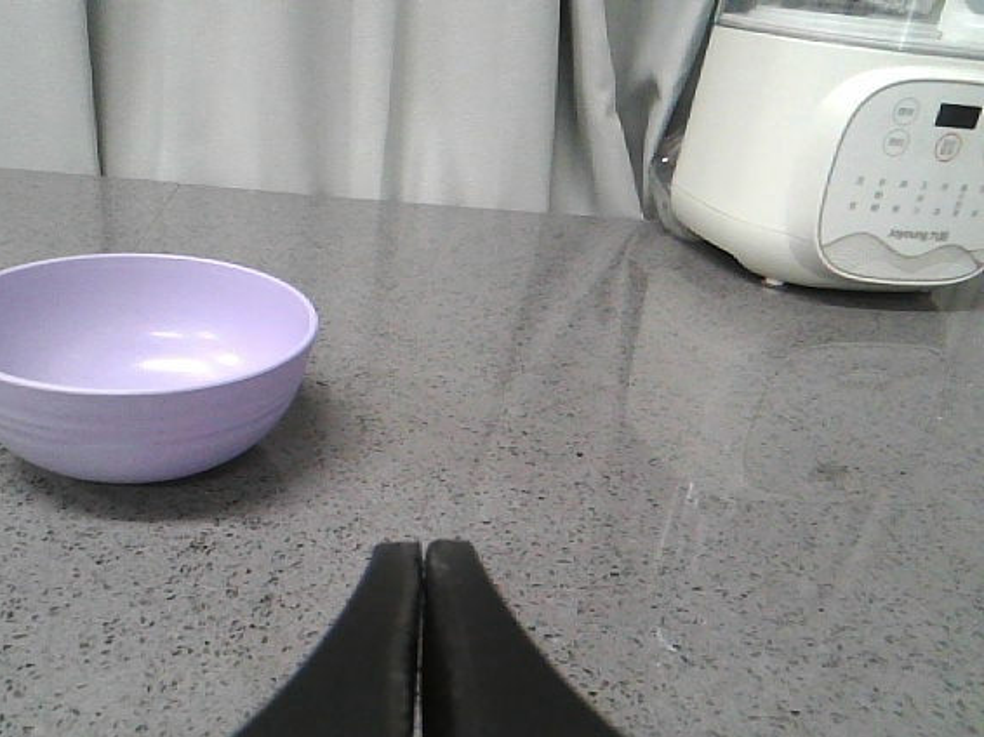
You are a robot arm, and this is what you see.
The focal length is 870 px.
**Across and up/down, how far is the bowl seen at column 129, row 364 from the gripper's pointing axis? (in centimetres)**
Left 12.5 centimetres and down 5.3 centimetres.

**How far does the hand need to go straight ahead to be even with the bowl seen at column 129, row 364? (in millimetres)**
253 millimetres.

